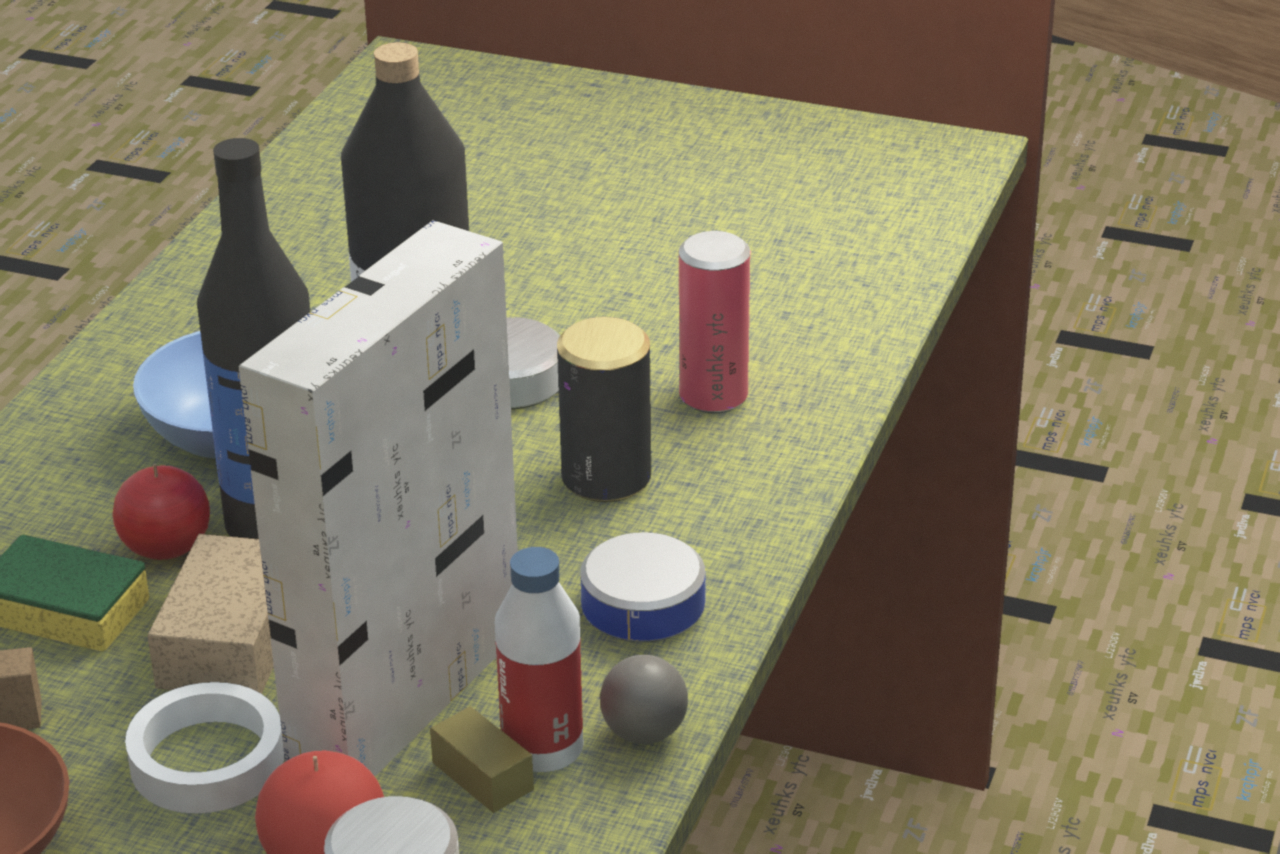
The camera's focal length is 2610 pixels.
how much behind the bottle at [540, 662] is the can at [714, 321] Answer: Around 1.1 ft
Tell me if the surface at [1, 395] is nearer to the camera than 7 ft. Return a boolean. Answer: False
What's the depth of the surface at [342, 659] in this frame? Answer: Around 5.2 ft
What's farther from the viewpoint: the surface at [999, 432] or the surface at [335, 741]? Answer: The surface at [999, 432]
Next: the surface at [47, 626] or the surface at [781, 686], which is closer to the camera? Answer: The surface at [47, 626]
